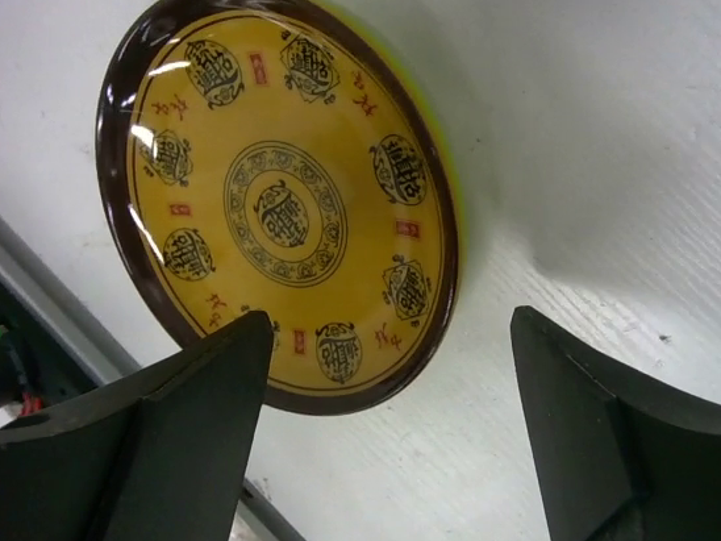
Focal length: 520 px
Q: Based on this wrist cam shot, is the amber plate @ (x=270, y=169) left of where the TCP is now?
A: yep
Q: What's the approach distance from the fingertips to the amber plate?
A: 0.059 m
